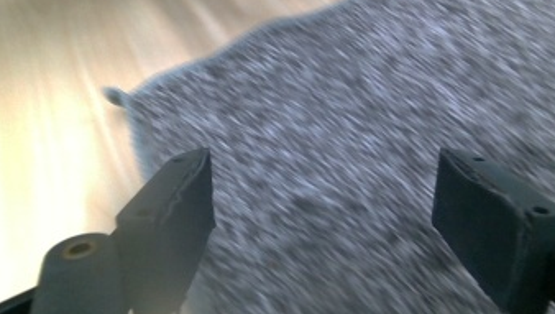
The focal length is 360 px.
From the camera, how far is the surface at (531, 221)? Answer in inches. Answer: 2.4 inches
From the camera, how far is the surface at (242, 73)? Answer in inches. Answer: 6.6 inches
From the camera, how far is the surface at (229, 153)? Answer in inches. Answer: 5.7 inches
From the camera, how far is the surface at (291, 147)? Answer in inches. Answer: 5.6 inches
